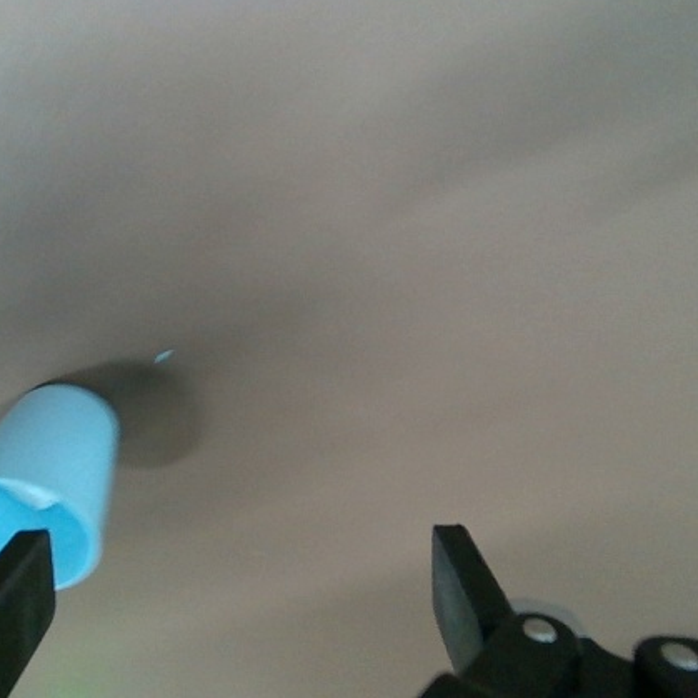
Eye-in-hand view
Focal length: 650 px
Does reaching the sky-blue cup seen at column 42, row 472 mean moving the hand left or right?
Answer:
To center on the sky-blue cup seen at column 42, row 472, the arm must translate left.
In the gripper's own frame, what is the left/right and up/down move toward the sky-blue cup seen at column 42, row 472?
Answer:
To line the gripper up with the sky-blue cup seen at column 42, row 472 in its own frame, it should move 8.9cm left and 2.2cm down.
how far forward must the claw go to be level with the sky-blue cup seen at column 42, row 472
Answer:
The along-axis distance from the fingertips to the sky-blue cup seen at column 42, row 472 works out to 9.9cm.
